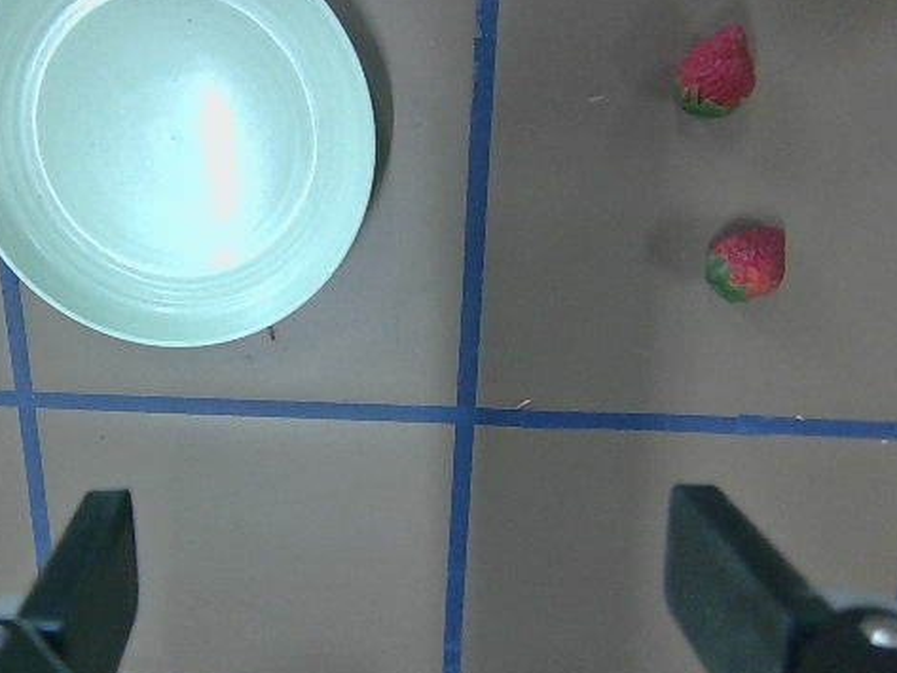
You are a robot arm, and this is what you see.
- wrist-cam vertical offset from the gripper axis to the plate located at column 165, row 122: 6.2 cm up
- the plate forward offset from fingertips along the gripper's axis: 27.6 cm
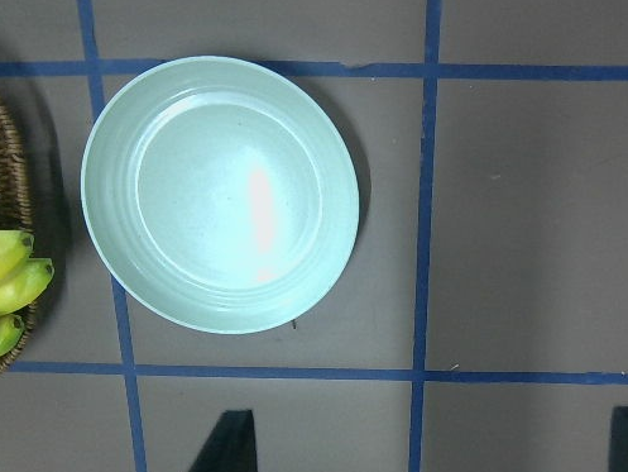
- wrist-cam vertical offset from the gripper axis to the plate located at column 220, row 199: 3.7 cm up
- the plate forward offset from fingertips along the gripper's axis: 28.6 cm
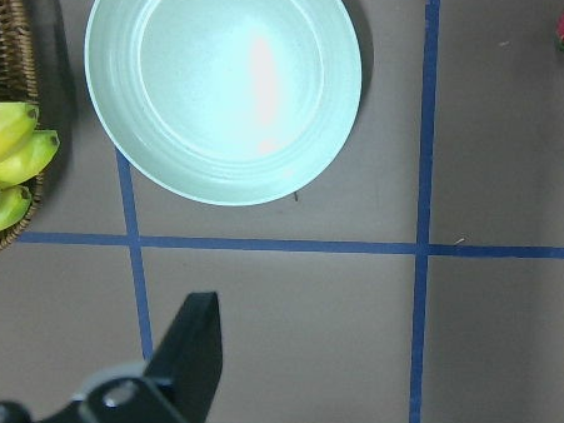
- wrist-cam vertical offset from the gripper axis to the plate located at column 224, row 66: 5.0 cm up
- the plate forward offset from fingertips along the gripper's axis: 27.9 cm
